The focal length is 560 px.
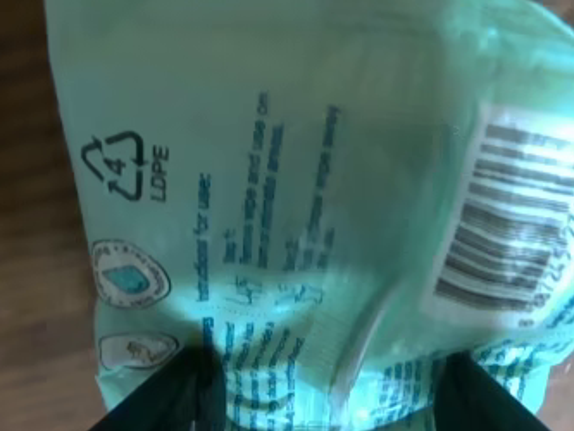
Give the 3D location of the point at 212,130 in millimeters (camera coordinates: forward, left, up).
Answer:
(66, 9, 10)

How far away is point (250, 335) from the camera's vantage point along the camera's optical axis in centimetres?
8.6

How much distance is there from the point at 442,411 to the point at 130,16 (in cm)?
7.3

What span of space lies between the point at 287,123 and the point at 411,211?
0.065ft

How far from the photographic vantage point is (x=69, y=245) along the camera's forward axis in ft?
0.33

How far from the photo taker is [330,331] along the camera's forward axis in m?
0.09

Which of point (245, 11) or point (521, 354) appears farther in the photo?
point (521, 354)

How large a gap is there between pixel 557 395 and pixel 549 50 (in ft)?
0.32

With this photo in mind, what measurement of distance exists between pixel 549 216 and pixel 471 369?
0.090 ft

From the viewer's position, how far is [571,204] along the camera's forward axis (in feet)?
0.22

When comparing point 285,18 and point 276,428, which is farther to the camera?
point 276,428

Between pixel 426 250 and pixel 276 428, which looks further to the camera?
pixel 276 428

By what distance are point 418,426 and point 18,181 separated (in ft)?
0.25

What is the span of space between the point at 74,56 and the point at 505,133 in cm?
5.0

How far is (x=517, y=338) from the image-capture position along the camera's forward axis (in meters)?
0.08

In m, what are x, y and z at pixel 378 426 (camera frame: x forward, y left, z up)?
(0.097, -0.016, -0.036)

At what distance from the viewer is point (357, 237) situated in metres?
0.07

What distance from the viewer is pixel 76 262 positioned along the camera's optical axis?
4.01 inches

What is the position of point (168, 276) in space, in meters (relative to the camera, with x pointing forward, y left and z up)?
(0.079, 0.016, -0.008)

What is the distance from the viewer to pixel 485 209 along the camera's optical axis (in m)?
0.07

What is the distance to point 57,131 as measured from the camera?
87 millimetres
